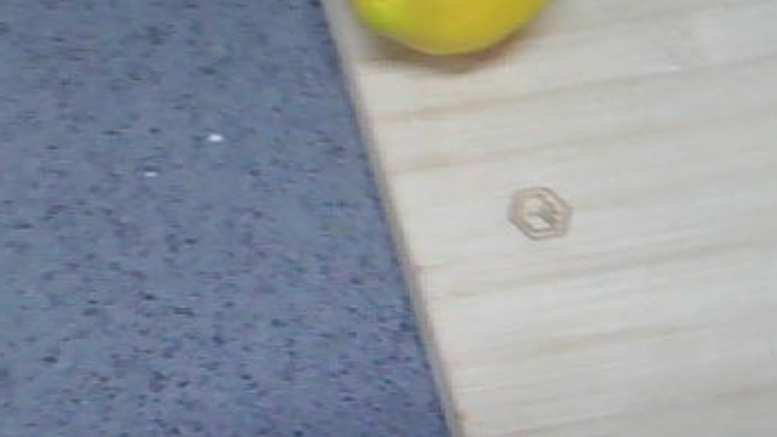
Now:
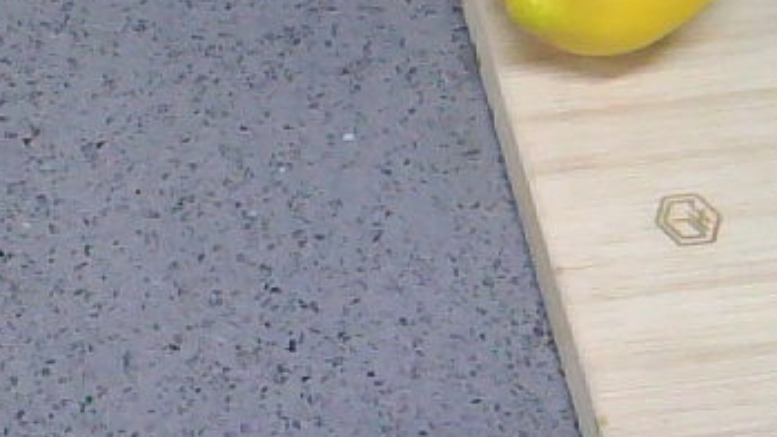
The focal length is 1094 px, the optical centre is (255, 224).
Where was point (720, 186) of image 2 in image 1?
[568, 179]
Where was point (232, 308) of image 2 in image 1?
[108, 317]
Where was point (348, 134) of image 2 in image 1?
[215, 136]
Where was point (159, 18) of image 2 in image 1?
[18, 21]
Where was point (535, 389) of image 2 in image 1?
[403, 383]
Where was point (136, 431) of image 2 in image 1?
out of view
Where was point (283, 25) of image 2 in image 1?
[145, 24]
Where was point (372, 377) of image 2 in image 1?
[248, 380]
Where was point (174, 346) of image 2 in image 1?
[51, 358]
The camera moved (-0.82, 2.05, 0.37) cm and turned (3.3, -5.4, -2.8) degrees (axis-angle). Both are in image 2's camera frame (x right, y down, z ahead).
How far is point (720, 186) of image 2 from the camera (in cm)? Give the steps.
Match in image 1: (568, 179)
Lens distortion: small
Corrected for the turn = (568, 179) rotated by (-3.3, 5.4, 2.8) degrees = (683, 260)
Parallax in y = 260 − 186 = 74 px
Pixels from centre = 260 − 224 = 36 px
Depth = (focal length × move down − pixels from centre × move ahead) / parallax = (1094 × 2.05 − 36 × 0.37) / 74 = (2242.7 − 13.32) / 74 = 2229.38 / 74 = 30.1 cm
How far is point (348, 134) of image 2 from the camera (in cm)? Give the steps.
Match in image 1: (215, 136)
Lens distortion: small
Corrected for the turn = (215, 136) rotated by (-3.3, 5.4, 2.8) degrees = (321, 200)
Parallax in y = 200 − 134 = 66 px
Pixels from centre = 200 − 224 = -24 px
Depth = (focal length × move down − pixels from centre × move ahead) / parallax = (1094 × 2.05 − (-24) × 0.37) / 66 = (2242.7 − (-8.88)) / 66 = 2251.58 / 66 = 34.1 cm
